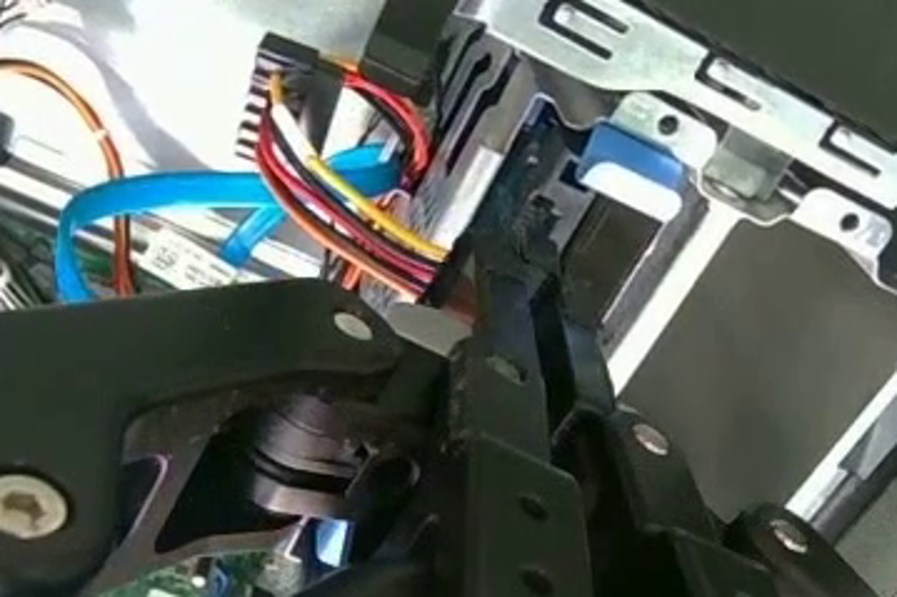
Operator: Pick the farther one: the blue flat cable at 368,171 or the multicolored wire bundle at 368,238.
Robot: Comparing the multicolored wire bundle at 368,238 and the blue flat cable at 368,171, the more distant object is the blue flat cable.
